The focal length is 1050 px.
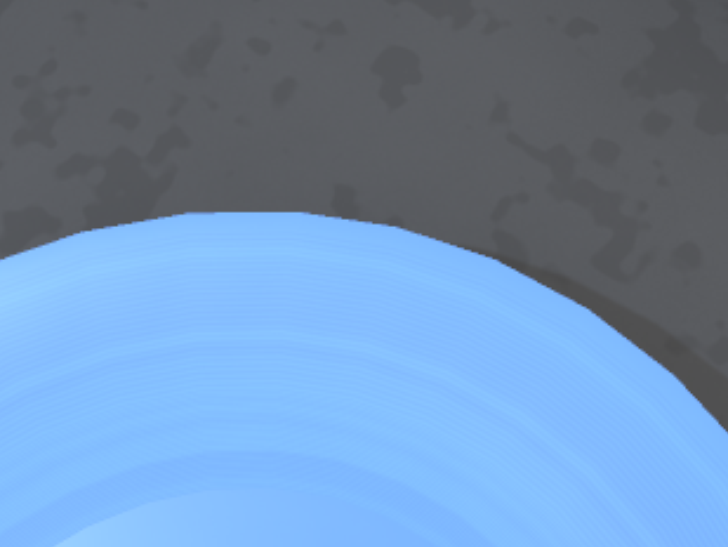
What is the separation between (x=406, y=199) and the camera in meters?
0.171

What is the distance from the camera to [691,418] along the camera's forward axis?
142 mm

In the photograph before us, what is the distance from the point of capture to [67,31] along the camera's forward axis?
0.184 meters

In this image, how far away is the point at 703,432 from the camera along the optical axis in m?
0.142

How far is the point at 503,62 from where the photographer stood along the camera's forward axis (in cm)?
17.6

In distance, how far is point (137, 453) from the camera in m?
0.156

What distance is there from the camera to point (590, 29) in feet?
0.578

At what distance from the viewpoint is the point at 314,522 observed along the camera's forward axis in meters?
0.155

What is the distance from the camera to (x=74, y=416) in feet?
0.510
